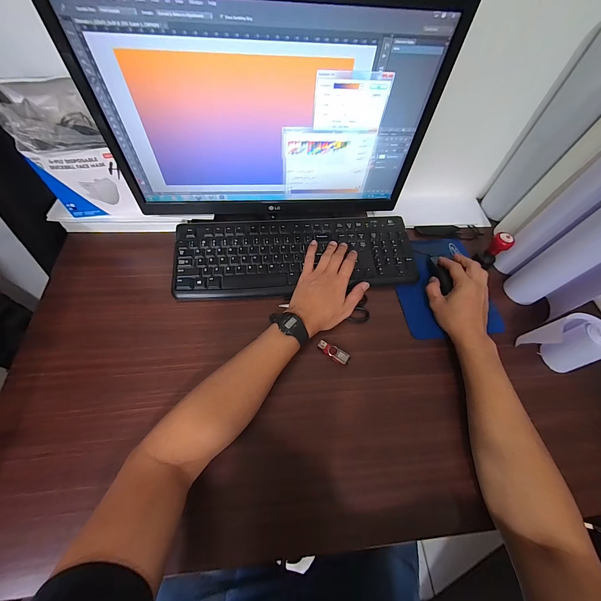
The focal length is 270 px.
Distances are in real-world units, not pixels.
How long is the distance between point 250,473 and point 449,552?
966mm

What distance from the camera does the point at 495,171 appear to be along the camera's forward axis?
0.593 metres

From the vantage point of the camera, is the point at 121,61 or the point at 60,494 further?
the point at 60,494

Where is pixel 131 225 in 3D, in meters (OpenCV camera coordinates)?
(-0.318, -0.142, 0.511)

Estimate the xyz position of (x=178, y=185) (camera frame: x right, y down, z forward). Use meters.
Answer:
(-0.190, -0.179, 0.424)

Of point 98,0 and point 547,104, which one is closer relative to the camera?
point 98,0

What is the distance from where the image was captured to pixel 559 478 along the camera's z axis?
1.028ft

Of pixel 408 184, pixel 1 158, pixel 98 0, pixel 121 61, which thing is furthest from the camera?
pixel 408 184

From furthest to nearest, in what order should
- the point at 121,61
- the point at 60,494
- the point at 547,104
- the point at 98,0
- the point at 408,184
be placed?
the point at 408,184
the point at 547,104
the point at 60,494
the point at 121,61
the point at 98,0

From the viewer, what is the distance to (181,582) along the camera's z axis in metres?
0.433

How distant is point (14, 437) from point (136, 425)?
5.56 inches

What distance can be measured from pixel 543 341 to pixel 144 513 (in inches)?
22.24

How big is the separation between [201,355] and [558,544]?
472mm

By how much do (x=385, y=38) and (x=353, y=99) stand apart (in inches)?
2.49

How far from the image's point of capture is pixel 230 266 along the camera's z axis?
479 millimetres

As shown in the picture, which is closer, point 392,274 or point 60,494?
point 60,494

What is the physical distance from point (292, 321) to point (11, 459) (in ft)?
1.281

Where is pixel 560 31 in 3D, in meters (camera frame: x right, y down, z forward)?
(0.420, -0.435, 0.439)

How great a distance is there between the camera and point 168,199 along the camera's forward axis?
44.1cm

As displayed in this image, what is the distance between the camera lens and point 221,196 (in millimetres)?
446

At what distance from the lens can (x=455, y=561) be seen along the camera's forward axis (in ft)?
2.893

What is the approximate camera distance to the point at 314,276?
44.8 cm

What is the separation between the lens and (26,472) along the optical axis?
33.4cm
